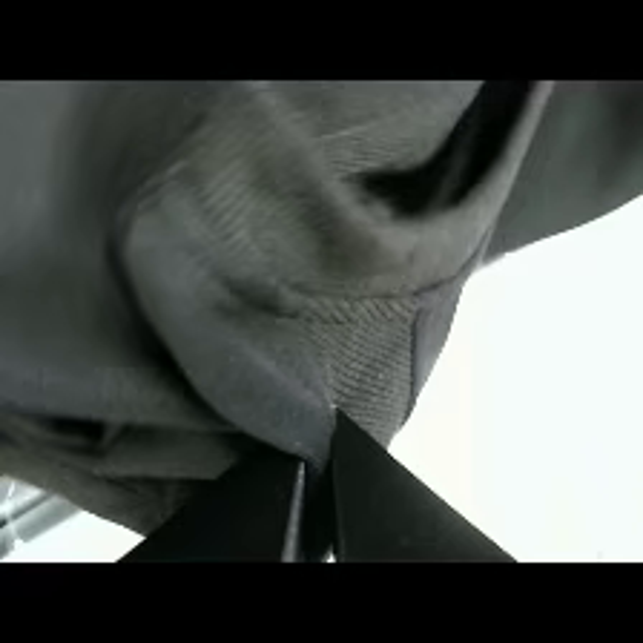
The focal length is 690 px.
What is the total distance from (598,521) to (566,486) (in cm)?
2.8

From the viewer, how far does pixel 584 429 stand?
324mm

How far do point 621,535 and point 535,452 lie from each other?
71mm

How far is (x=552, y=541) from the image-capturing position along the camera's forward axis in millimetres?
326

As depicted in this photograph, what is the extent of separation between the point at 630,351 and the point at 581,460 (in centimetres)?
5.6

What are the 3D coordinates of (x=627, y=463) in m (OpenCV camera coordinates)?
(0.160, 0.064, 0.336)

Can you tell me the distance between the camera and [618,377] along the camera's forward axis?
0.325 meters

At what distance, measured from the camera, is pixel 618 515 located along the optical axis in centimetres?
33.7

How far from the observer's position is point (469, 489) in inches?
12.00

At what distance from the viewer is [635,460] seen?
1.108 feet

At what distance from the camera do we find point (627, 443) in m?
0.334

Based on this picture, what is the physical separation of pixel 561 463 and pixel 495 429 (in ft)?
0.145

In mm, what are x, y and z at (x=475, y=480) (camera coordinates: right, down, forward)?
(78, 66, 305)

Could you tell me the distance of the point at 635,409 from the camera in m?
0.333

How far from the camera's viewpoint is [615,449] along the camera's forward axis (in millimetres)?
332

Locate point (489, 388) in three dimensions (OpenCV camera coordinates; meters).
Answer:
(0.082, 0.025, 0.299)
